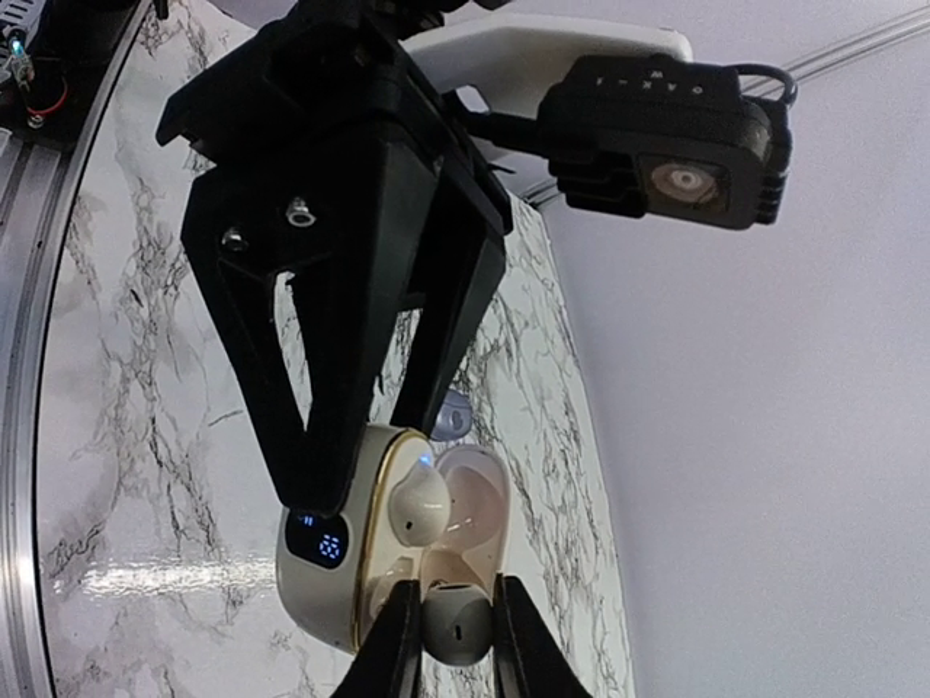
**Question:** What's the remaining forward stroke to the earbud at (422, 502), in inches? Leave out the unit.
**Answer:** 0.5

